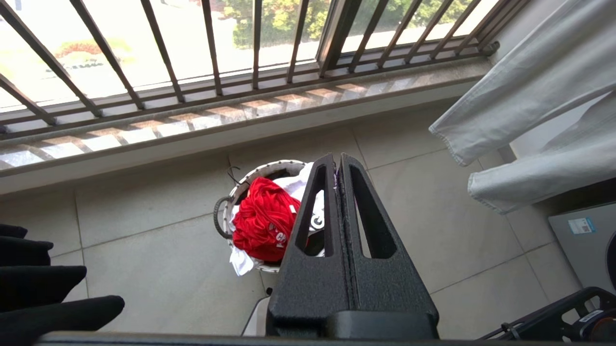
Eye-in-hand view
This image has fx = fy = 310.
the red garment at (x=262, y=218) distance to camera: 35.9 inches
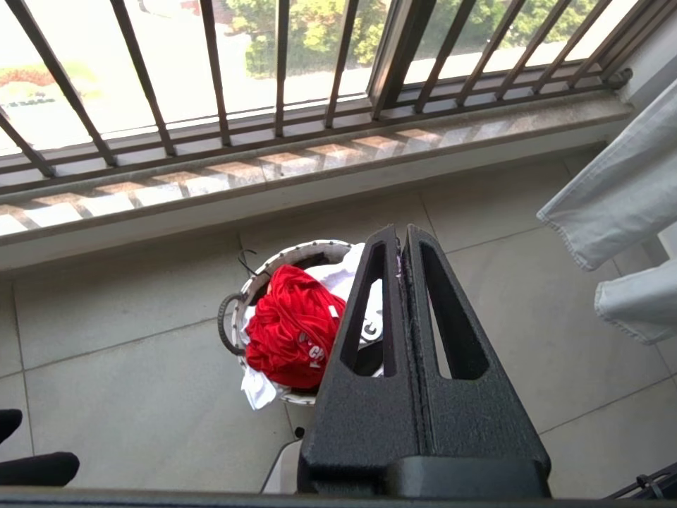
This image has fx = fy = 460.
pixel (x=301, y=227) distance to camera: 58.1 inches
